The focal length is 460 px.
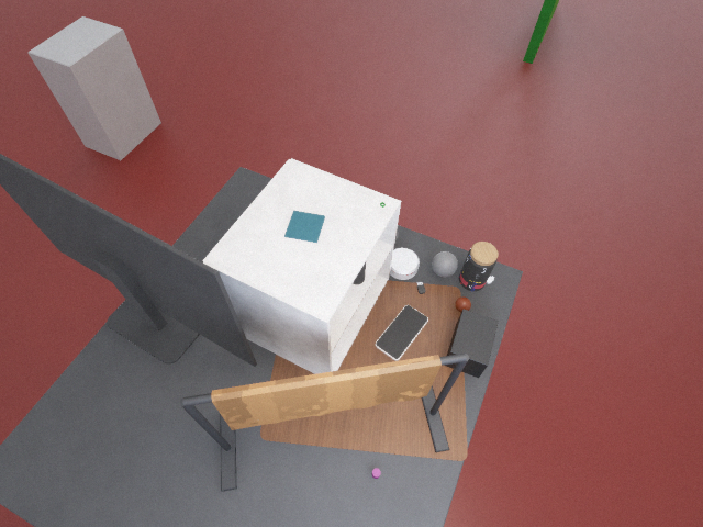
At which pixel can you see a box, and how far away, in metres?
(473, 342), 1.019 metres

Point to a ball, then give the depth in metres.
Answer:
[444,264], 1.159 metres

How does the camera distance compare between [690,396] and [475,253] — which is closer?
[475,253]

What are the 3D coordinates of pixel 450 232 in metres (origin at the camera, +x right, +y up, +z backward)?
(0.516, 0.162, -2.365)

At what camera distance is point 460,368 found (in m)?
0.76

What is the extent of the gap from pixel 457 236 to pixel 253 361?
161.8 centimetres

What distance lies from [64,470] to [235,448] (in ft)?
1.14

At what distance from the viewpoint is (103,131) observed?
2.44 m

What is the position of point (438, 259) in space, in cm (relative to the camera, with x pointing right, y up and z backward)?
(22.4, 1.0, -116.8)

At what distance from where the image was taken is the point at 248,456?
3.133 feet

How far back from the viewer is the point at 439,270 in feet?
3.83

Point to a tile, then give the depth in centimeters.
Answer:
(304, 226), 90.1 centimeters

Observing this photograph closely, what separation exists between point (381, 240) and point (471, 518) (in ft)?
3.87

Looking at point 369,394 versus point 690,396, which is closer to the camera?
point 369,394

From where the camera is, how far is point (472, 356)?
1.00 m

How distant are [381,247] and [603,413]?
4.595 ft

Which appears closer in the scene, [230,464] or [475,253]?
[230,464]

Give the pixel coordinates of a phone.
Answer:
(401,333)

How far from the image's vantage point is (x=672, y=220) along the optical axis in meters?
2.43

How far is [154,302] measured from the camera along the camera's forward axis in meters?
1.02

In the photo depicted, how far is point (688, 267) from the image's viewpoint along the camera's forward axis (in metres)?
2.27
